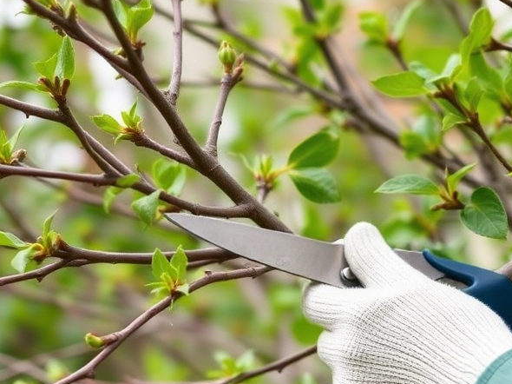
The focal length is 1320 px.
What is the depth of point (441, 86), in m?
0.700
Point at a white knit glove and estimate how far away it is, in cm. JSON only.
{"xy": [402, 339], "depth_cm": 69.9}
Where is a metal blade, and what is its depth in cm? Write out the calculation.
Position in the image: (283, 248)
Edge pixels: (166, 215), (440, 277)
Span in the image = √((440 − 166)² + (277 − 215)²) = 281 px
Actual span ≈ 14.8 cm
Distance = focal length × actual span / span in the image = 1320 × 14.8 / 281 = 69.5 cm
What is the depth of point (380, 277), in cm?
70.9
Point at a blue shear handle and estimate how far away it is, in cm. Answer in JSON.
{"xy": [495, 295], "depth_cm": 70.4}
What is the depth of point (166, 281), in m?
0.676
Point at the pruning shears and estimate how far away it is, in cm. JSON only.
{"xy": [343, 277], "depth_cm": 72.8}
